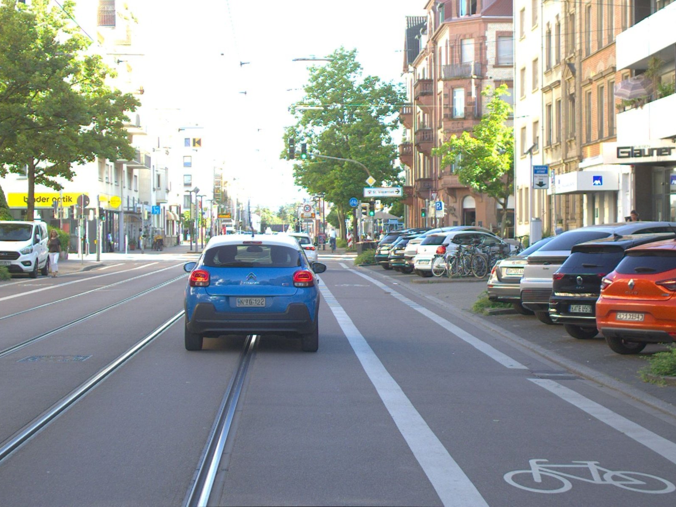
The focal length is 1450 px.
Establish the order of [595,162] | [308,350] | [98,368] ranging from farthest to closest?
[595,162]
[308,350]
[98,368]

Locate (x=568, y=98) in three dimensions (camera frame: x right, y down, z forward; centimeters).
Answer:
(1048, -698, 6588)

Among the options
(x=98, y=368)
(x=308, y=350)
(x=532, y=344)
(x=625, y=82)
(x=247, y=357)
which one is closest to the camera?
(x=98, y=368)

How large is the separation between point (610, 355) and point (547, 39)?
55.5 m

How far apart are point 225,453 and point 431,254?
3548 cm

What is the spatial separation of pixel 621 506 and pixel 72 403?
610 cm

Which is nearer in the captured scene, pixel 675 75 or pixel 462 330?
pixel 462 330

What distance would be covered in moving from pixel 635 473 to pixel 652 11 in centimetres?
4364

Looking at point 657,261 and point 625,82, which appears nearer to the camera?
point 657,261

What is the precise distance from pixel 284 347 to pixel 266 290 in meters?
1.53

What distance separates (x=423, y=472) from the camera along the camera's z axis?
9.29 meters

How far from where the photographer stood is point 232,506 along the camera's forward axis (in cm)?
806

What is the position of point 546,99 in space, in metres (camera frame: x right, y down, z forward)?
(10.41, -7.65, 72.47)

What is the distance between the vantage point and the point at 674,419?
12.4 metres

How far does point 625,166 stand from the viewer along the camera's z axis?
54.5 meters

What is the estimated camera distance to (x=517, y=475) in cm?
926

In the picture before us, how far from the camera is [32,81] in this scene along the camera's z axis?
44.8 meters

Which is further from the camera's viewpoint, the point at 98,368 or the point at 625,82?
the point at 625,82

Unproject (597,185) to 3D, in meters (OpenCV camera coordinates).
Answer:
(9.54, -2.50, 53.44)

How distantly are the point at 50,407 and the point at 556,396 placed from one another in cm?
478

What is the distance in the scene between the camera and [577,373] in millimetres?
16737

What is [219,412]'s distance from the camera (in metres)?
12.2

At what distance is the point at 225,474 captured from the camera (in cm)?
902
